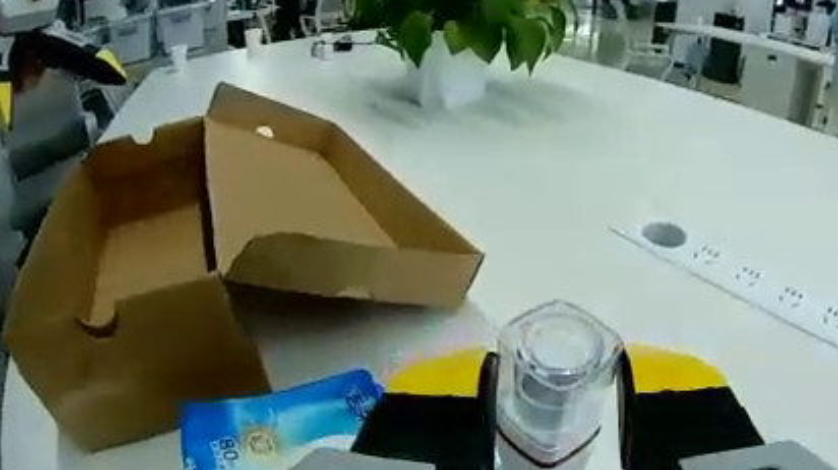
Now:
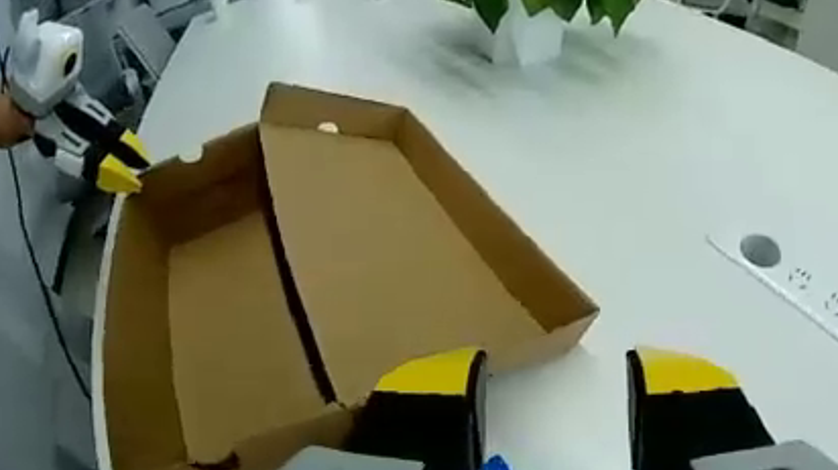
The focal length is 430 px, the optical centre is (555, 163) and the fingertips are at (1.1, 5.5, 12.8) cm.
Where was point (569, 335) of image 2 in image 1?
[454, 278]
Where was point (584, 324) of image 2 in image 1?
[470, 268]
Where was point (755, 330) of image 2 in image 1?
[657, 295]
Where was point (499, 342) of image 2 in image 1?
[391, 289]
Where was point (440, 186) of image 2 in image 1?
[358, 180]
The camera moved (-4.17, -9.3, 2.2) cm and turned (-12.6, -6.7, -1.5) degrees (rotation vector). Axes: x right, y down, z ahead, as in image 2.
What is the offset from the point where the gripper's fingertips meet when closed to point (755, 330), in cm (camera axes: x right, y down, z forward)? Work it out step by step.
Same point in image 1: (657, 295)
Lens distortion: too large to triangulate
Depth by eye ≈ 28.3 cm
Right of the camera ≈ 15.1 cm
Down from the camera ≈ 12.7 cm
Offset = (right, down, depth) − fingertips = (15.1, 12.7, 28.3) − (1.1, 5.5, 12.8) = (14.0, 7.2, 15.5) cm
Would closing now pinch that exact spot? no
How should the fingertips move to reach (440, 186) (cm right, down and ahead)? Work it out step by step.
Same point in image 1: (358, 180)
Lens distortion: small
With the camera's turn undone = (358, 180) rotated by (12.6, 6.7, 1.5) degrees = (414, 81)
Parallax in y = 81 − 186 = -105 px
Pixels from centre = 81 − 163 = -82 px
Depth = (focal length × move down − pixels from centre × move ahead) / parallax = (430 × (-9.3) − (-82) × 2.2) / (-105) = (-3999 − (-180.4)) / (-105) = -3818.6 / (-105) = 36.4 cm
Right of the camera ≈ -10.0 cm
Down from the camera ≈ 2.0 cm
Offset = (right, down, depth) − fingertips = (-10.0, 2.0, 36.4) − (1.1, 5.5, 12.8) = (-11.1, -3.5, 23.6) cm
Would closing now pinch that exact spot? no
